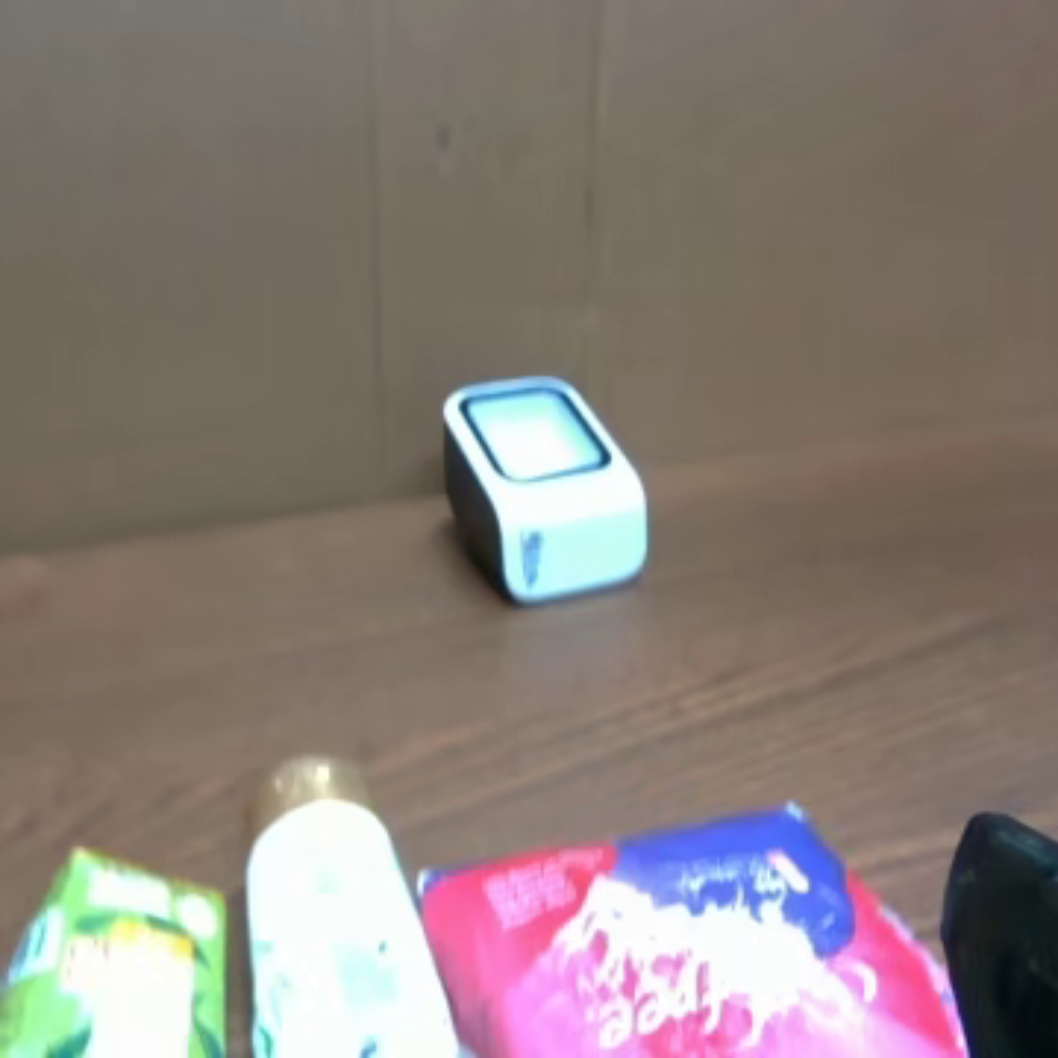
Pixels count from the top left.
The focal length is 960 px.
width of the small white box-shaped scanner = 0.105 metres
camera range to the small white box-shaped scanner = 0.525 metres
